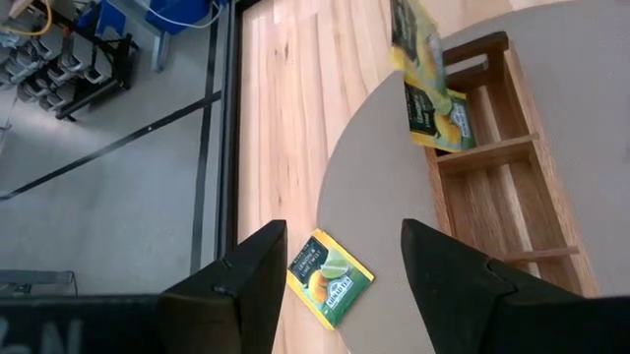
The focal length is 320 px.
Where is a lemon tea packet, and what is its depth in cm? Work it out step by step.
Location: (329, 278)
Endpoints: (297, 254), (351, 303)
Span in the image = √((351 − 297)² + (303 − 254)²) = 73 px
Actual span ≈ 7.4 cm
Depth = focal length × actual span / span in the image = 320 × 7.4 / 73 = 32.4 cm
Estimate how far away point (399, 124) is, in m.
0.323
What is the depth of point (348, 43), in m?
0.391
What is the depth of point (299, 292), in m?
0.316
